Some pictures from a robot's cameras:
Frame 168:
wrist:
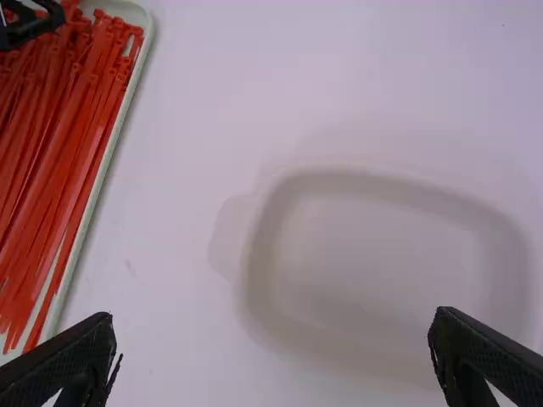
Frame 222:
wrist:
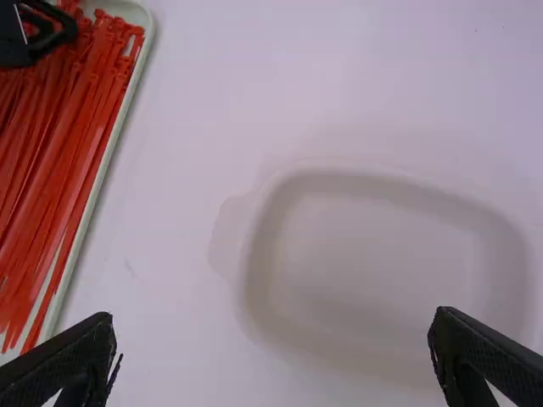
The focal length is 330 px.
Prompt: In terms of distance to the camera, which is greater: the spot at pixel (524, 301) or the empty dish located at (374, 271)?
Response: The empty dish located at (374, 271) is the farther one.

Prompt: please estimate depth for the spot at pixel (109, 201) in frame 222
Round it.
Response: It's about 30 cm away.

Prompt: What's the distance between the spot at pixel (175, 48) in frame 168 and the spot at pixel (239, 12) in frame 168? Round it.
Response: My estimate is 7 cm.

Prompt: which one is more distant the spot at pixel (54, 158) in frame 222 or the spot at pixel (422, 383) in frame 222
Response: I'd go with the spot at pixel (54, 158) in frame 222.

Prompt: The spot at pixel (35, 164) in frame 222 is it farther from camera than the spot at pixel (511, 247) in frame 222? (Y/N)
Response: Y

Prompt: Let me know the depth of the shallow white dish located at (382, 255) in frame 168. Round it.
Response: It's 26 cm away.

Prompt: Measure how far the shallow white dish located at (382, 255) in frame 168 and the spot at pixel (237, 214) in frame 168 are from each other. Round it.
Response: That's roughly 12 cm.

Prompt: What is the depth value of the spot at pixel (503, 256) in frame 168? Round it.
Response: Close to 23 cm.

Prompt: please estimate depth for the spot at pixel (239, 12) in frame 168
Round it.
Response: Its depth is about 32 cm.

